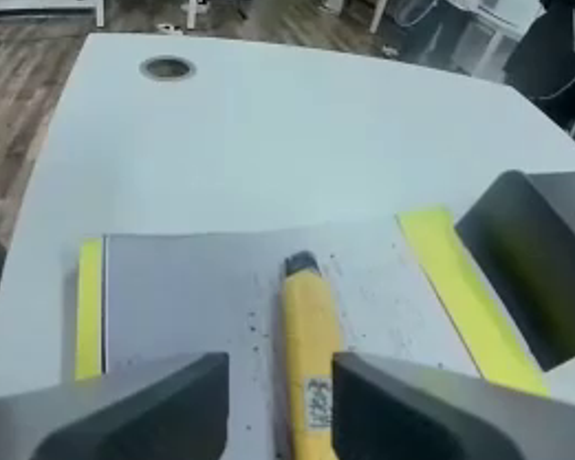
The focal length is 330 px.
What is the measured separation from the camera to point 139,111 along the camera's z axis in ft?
0.94

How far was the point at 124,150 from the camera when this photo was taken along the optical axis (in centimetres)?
25.1

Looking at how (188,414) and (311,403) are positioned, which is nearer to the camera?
(188,414)

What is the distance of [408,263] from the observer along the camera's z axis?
0.785 feet

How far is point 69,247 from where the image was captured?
191 millimetres

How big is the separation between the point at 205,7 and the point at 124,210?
9.322 feet

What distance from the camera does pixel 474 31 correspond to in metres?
2.51

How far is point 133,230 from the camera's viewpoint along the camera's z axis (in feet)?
0.70

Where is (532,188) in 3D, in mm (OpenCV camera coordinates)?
(191, -28, 226)

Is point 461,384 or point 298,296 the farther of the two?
point 298,296

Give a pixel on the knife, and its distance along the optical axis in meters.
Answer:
(309, 381), 0.158 meters

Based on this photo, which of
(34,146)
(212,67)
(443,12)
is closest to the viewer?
(212,67)

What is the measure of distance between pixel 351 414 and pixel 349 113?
34.6 centimetres

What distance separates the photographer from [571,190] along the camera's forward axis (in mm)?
257

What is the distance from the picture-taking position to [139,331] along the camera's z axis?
0.16 m

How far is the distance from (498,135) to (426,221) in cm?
32.9

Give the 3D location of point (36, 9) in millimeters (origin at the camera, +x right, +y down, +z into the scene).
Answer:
(-1929, -1644, 1799)

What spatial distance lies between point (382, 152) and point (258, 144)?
0.14m
